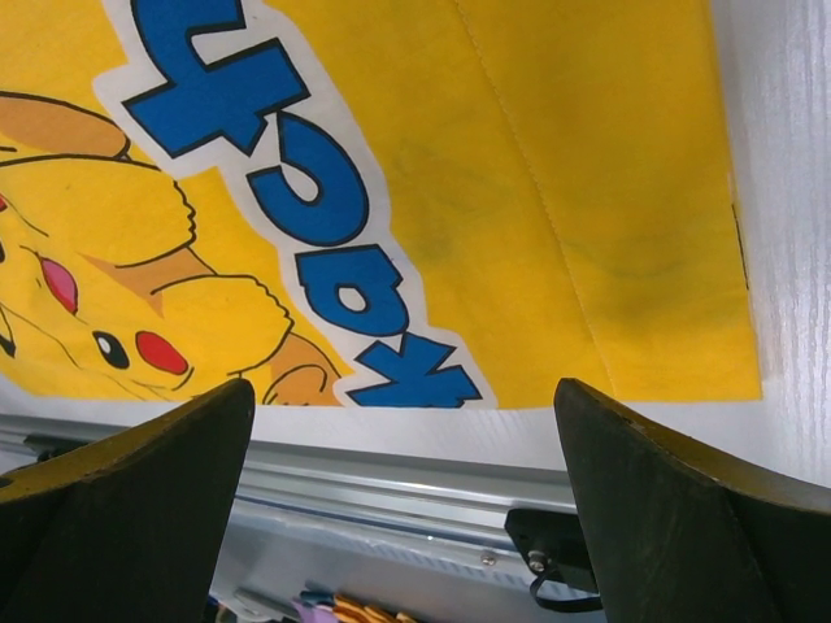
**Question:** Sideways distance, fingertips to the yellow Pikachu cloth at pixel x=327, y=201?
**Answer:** left: 2.5 cm

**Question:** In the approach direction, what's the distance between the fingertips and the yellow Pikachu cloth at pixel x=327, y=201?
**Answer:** about 5.6 cm

